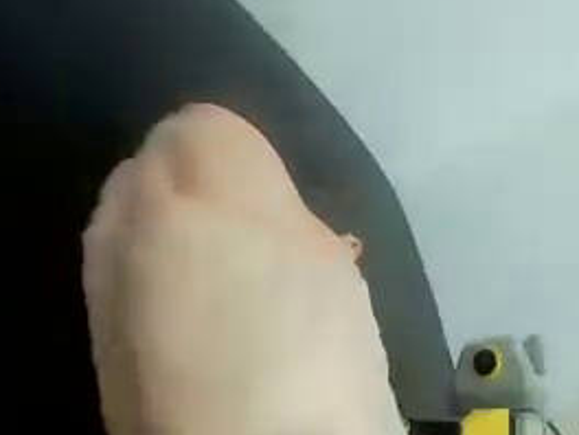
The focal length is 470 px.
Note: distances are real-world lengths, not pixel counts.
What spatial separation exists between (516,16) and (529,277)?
1.594 feet

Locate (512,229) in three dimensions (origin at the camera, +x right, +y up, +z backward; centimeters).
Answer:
(44.5, -0.8, -85.5)

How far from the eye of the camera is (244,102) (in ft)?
1.13

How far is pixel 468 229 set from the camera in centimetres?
90.0

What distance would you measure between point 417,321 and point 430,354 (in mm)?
56

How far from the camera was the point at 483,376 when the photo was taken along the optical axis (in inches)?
13.01

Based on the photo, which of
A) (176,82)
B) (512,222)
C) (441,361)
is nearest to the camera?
(176,82)

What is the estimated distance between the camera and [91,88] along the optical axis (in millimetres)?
179

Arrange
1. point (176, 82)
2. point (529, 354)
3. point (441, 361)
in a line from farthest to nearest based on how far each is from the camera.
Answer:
point (441, 361)
point (529, 354)
point (176, 82)

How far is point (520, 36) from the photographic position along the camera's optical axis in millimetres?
618

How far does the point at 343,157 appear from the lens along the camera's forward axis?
1.941 feet

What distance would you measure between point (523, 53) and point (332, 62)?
0.32 metres

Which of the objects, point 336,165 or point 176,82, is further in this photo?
point 336,165

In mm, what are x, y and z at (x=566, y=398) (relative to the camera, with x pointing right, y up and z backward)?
(532, -306, -710)

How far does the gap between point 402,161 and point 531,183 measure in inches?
10.76

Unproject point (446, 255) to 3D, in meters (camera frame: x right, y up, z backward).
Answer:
(0.319, -0.069, -0.906)

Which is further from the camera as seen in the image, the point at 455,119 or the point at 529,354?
the point at 455,119

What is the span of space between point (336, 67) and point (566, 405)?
709 mm

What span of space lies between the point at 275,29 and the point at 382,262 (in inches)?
12.33

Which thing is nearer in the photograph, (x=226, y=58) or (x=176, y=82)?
(x=176, y=82)

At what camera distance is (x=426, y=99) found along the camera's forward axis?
73.8 cm

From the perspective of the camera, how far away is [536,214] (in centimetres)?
83.7

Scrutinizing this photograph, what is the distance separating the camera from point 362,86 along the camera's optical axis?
2.239ft
